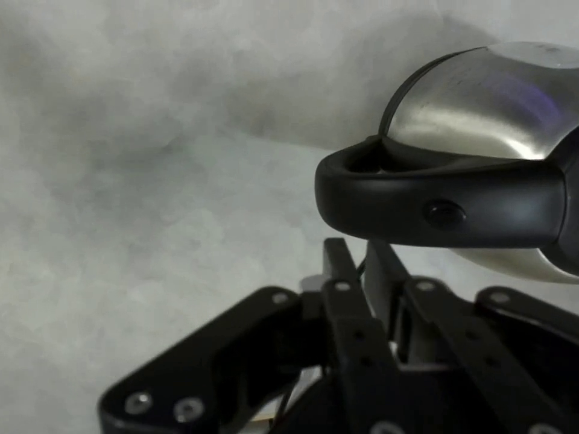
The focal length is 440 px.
black handle pixel: [394, 202]
lens-to-spot at [334, 39] distance (inches): 15.7
small button pixel: [444, 214]
viewer distance to the spot at [235, 216] (inches): 18.0
